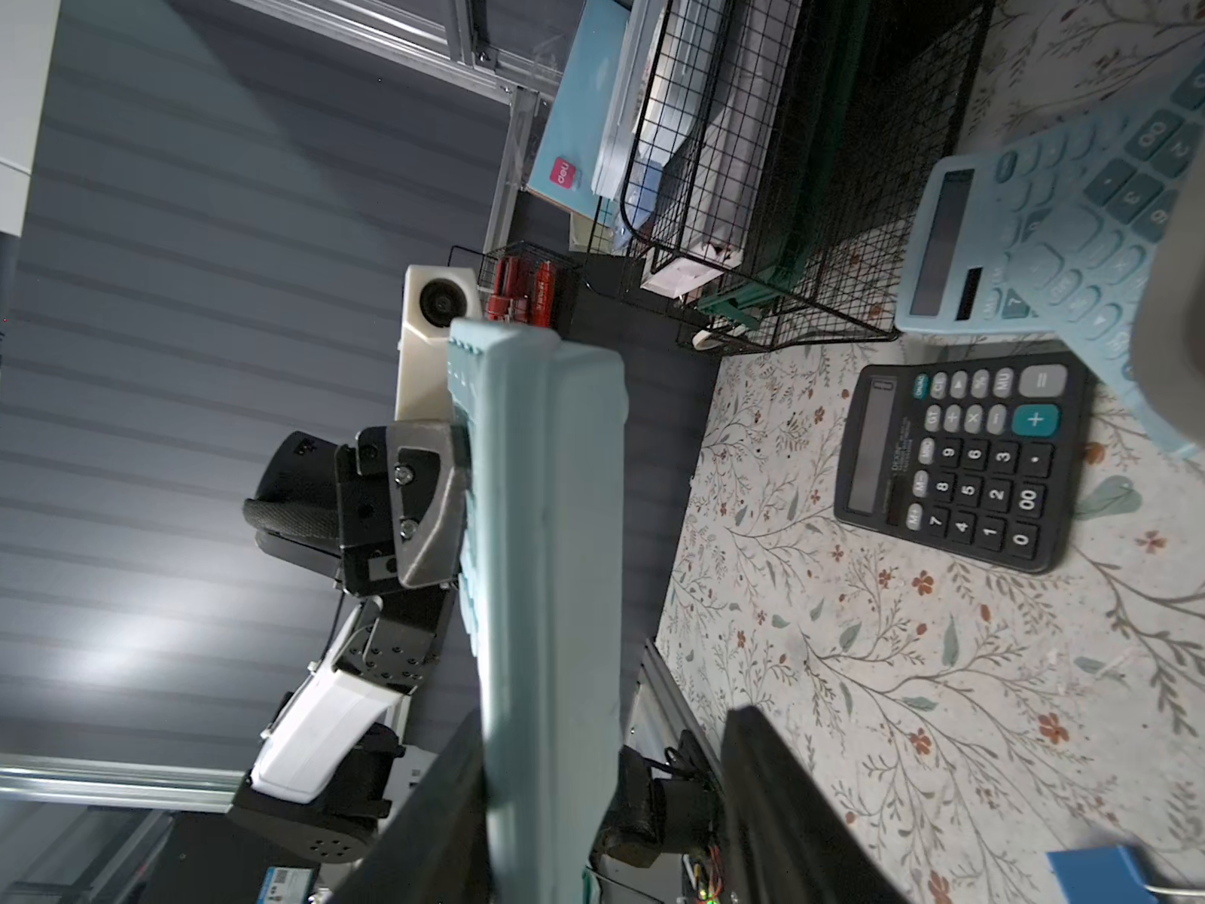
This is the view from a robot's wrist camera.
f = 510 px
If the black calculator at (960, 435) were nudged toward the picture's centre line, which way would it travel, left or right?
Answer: left
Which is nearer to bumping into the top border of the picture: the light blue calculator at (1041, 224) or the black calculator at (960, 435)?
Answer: the light blue calculator
